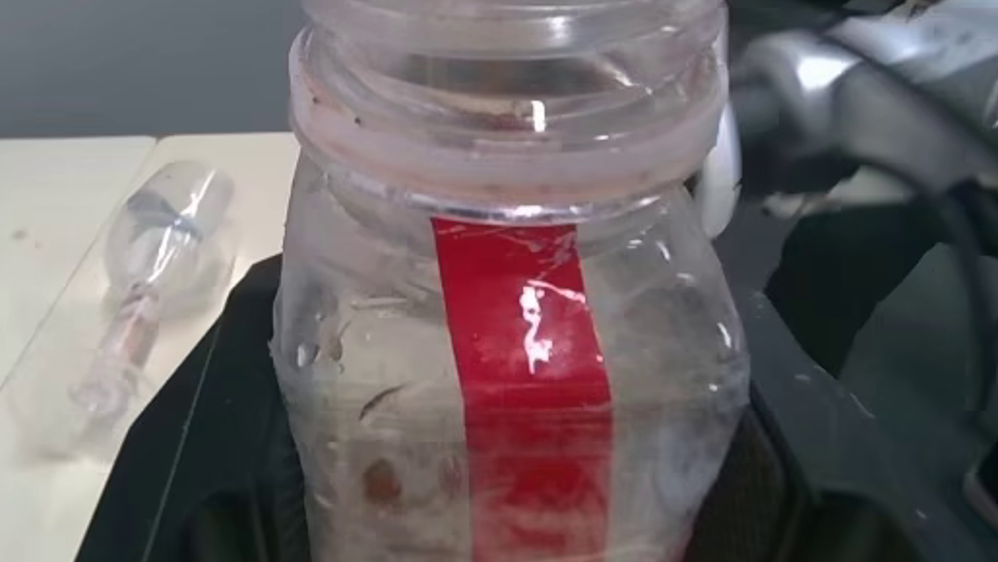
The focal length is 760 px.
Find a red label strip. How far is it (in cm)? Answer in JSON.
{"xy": [559, 499], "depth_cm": 6.2}
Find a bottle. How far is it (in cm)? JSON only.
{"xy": [448, 473], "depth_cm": 6.2}
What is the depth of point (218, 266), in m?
0.434
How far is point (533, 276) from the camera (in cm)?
6.3
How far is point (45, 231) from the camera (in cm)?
49.4
